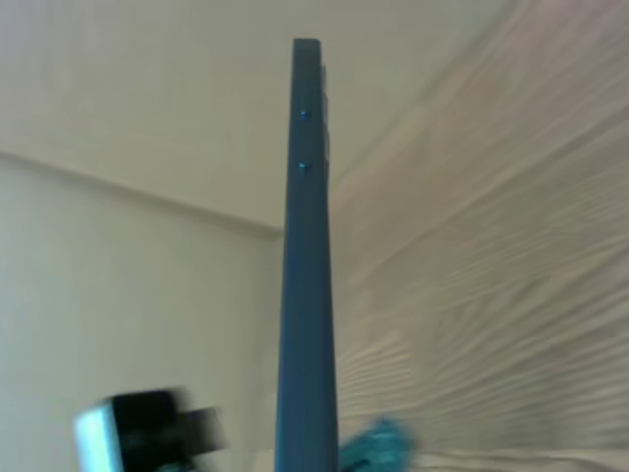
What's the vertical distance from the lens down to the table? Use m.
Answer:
about 0.287 metres
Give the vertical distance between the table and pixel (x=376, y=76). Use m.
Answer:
about 0.052 metres
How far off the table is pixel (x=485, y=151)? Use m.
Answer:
about 0.000 metres
